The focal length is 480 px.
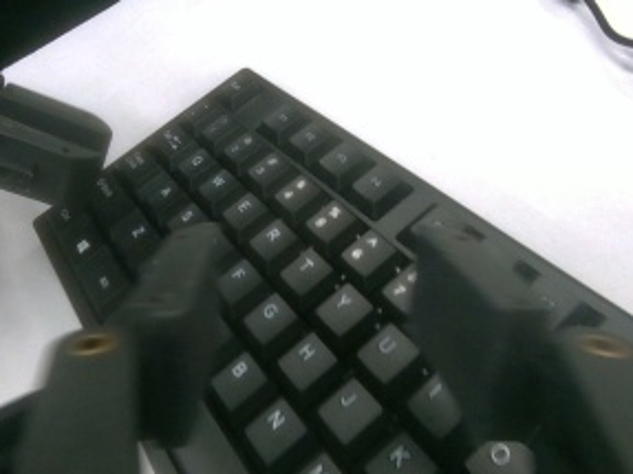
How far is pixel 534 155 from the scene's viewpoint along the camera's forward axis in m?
0.198

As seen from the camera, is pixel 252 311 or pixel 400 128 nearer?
pixel 252 311

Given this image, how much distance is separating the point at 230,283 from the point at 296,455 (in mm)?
60

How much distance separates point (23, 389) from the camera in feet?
0.579

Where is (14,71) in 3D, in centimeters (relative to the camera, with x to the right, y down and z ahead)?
(-21.7, -11.9, 32.2)

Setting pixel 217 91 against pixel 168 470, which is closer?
pixel 168 470

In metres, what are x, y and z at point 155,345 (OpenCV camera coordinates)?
(-0.023, 0.016, 0.068)

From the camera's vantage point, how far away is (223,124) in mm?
211

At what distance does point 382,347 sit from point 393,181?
0.061 m

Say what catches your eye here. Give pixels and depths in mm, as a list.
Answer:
- keyboard [303,283]: 157 mm

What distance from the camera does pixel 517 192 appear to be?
189 millimetres

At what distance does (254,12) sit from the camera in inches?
11.97

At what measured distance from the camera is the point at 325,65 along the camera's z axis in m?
0.257

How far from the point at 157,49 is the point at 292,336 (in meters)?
0.236

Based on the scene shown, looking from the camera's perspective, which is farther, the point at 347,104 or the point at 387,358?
the point at 347,104

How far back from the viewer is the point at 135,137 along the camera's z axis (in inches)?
9.97

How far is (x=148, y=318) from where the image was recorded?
6.8cm
